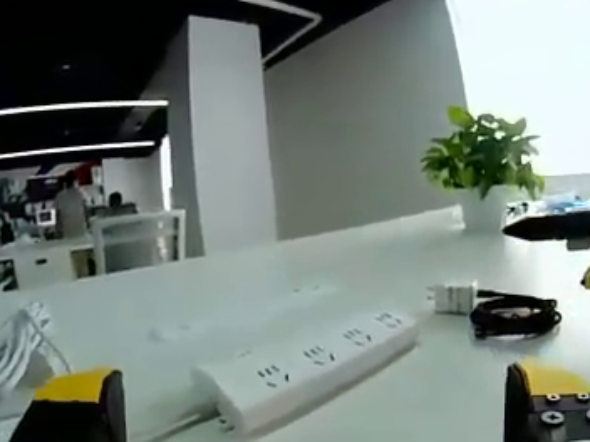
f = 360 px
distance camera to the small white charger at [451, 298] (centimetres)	37.6
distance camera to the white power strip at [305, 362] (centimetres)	26.0
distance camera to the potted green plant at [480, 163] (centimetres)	84.1
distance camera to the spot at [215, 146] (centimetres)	274.0
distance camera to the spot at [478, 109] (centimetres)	211.2
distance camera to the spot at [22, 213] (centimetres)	396.4
